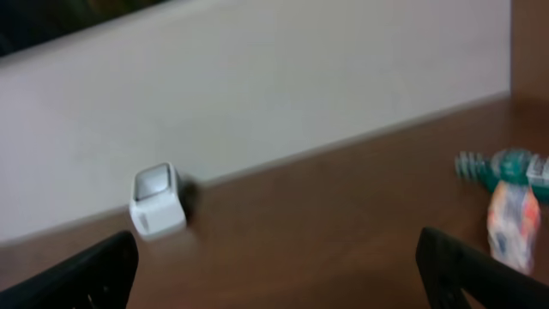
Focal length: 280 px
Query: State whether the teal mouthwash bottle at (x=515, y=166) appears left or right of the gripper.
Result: right
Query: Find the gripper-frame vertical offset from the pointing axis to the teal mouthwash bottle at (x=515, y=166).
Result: 86 millimetres down
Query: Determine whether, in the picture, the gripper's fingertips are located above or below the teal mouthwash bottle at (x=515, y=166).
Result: below
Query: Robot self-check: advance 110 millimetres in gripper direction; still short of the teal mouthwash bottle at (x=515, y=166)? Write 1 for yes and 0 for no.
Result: 1
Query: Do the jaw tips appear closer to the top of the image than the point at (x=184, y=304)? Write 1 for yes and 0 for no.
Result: 1
